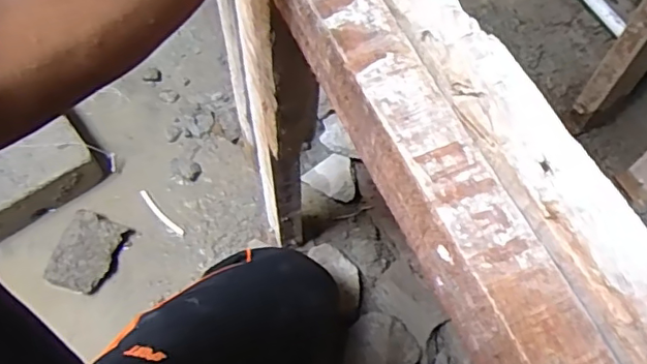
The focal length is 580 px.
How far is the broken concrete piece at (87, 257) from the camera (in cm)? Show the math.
Endpoints: (103, 215), (65, 289)
Physical span ≈ 13.2 cm
Span in pixels = √((103 − 65)² + (289 − 215)²) = 83 px
Distance = focal length × physical span / span in pixels = 580 × 13.2 / 83 = 92.2 cm
